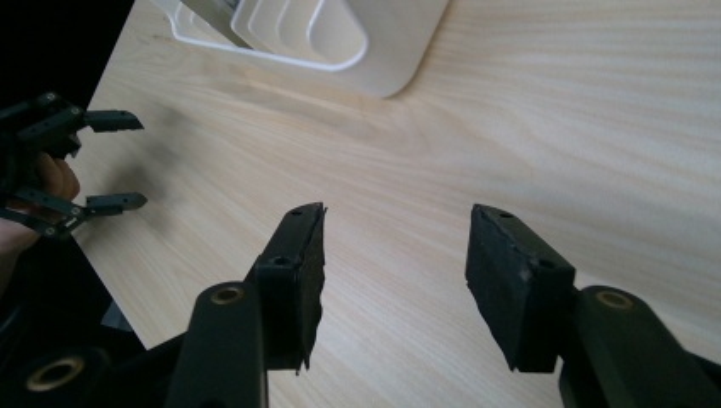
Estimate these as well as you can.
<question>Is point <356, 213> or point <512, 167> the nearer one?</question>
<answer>Looks like point <512, 167>.</answer>
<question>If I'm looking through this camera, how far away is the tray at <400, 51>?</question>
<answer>The depth is 19.4 centimetres.</answer>
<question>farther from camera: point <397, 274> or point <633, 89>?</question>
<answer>Point <397, 274> is farther.</answer>
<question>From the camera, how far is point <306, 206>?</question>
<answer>Maybe 10.0 centimetres.</answer>
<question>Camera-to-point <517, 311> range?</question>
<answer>It's roughly 7.3 centimetres from the lens.</answer>
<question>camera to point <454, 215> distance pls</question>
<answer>Roughly 18.9 centimetres.</answer>
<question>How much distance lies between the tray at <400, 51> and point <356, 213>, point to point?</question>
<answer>Close to 9.3 centimetres.</answer>
